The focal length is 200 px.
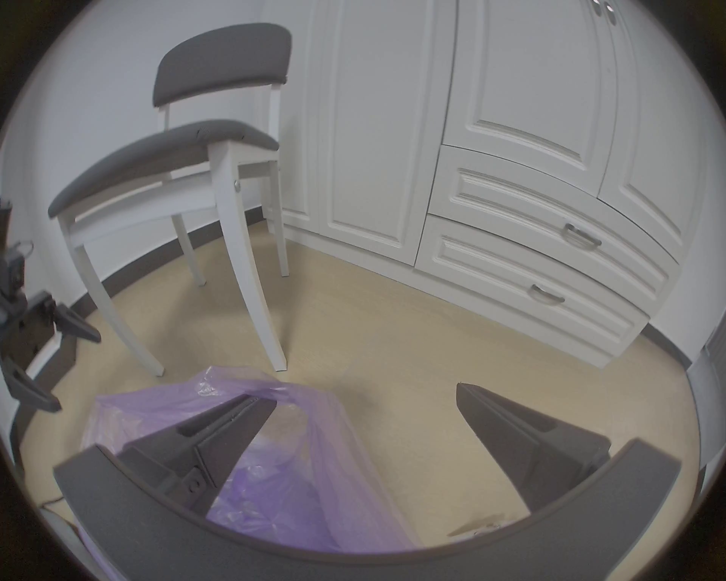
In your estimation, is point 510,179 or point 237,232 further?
point 510,179

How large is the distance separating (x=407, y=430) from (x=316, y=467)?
0.18 m

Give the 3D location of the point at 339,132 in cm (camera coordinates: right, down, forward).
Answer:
(-7.0, -48.6, 49.6)

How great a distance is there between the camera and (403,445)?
297 millimetres

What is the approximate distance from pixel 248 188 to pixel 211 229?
1.037 feet

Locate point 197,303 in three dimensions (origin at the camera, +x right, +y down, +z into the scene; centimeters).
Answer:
(-54.8, 3.9, 52.8)

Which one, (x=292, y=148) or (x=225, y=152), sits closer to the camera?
(x=225, y=152)

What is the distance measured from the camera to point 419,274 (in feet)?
2.07

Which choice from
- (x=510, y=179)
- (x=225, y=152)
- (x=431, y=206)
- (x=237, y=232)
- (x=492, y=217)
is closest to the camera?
(x=225, y=152)

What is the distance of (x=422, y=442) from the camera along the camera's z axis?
0.30 metres

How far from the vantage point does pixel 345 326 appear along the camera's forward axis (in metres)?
0.52

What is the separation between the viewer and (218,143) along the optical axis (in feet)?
0.46

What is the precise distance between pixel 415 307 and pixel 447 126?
50.2 centimetres

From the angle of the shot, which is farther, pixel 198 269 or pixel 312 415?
pixel 198 269

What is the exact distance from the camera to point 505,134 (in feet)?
0.97

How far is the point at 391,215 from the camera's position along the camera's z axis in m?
0.56

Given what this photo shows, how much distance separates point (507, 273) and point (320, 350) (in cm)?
53.0

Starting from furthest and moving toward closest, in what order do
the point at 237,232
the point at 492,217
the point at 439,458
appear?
the point at 492,217
the point at 439,458
the point at 237,232

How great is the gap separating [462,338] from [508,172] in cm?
43.7

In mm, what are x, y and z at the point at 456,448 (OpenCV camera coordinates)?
(176, 296, 286)

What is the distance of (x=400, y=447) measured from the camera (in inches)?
11.57

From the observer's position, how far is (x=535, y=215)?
346 mm

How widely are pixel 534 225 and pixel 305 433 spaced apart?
2.160ft
